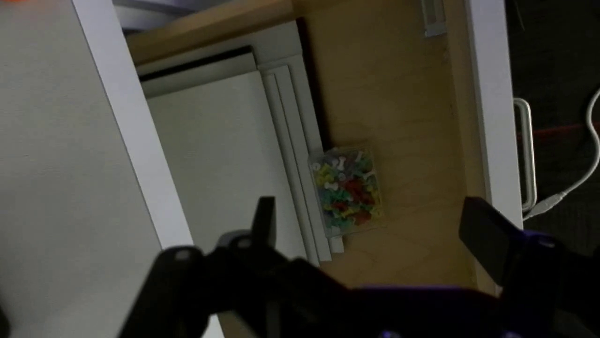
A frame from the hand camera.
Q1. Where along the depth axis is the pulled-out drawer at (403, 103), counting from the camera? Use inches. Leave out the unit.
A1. 13.6

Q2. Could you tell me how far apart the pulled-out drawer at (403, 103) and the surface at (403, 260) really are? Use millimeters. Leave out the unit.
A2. 181

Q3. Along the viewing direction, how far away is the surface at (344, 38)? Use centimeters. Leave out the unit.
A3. 34.2

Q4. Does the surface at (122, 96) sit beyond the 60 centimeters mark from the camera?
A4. No

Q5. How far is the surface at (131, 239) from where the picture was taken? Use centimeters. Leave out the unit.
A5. 29.3

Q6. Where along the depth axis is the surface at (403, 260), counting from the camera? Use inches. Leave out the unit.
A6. 15.7

